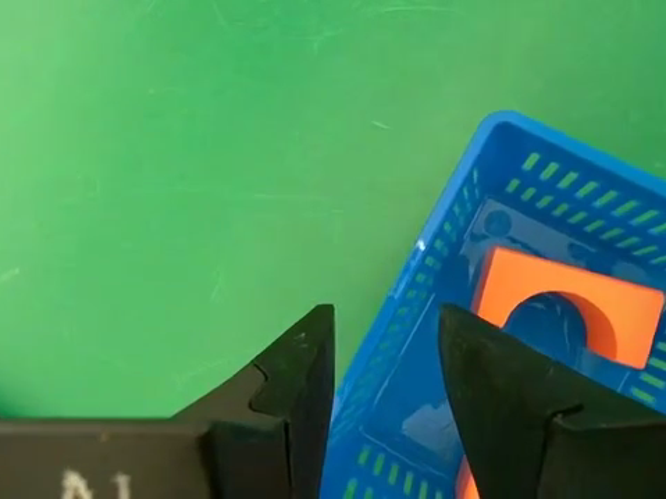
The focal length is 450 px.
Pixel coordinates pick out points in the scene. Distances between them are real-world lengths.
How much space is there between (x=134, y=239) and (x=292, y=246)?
8.3 cm

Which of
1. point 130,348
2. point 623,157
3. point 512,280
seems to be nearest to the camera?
point 512,280

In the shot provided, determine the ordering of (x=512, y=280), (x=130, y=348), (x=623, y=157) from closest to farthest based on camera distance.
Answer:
1. (x=512, y=280)
2. (x=623, y=157)
3. (x=130, y=348)

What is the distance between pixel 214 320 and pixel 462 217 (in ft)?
0.411

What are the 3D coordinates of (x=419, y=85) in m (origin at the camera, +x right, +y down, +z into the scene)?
(0.040, -0.075, 0.206)

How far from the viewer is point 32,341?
23.9cm

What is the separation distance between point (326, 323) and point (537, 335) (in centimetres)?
13.2

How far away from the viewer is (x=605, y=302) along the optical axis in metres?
0.154

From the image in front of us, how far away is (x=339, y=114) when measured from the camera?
0.213m

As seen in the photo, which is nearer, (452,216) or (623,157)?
(452,216)

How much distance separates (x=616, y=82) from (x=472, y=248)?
0.307 feet

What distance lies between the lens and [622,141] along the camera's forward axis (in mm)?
186

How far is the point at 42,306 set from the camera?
0.239 m

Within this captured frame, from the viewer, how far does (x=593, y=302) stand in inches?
6.12

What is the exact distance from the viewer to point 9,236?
0.806 ft

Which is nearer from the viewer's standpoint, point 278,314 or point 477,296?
point 477,296

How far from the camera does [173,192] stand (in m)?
0.228

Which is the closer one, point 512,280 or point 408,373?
point 512,280

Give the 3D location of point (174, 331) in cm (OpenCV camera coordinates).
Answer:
(-7.8, 4.0, 22.3)

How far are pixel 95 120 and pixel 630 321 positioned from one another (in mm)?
261

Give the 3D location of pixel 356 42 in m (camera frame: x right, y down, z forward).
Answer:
(0.011, -0.098, 0.213)

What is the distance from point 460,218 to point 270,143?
9.9cm

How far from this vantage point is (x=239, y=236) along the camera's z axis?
0.219 meters
